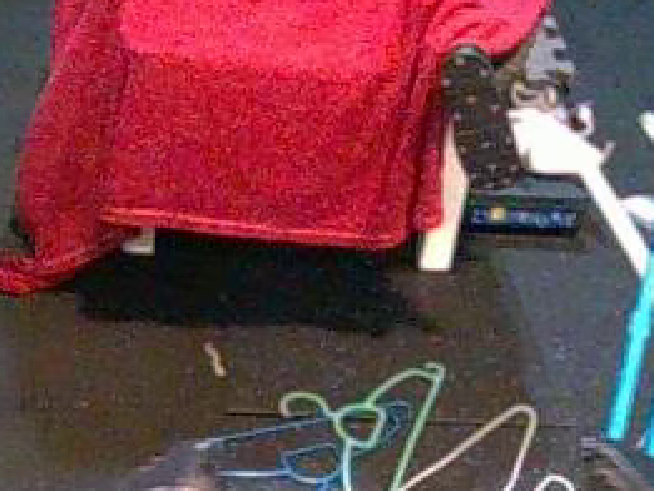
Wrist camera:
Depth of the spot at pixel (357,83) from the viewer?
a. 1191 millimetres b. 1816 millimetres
a. 1191 millimetres
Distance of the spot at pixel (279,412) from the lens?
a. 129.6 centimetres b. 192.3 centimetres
a. 129.6 centimetres
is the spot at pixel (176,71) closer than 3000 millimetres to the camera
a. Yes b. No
a. Yes
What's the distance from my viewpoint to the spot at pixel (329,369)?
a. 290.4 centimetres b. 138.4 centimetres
b. 138.4 centimetres
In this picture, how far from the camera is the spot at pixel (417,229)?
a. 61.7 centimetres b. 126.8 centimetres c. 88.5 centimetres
b. 126.8 centimetres
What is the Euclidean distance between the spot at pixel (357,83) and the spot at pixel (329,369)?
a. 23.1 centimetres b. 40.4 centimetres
b. 40.4 centimetres
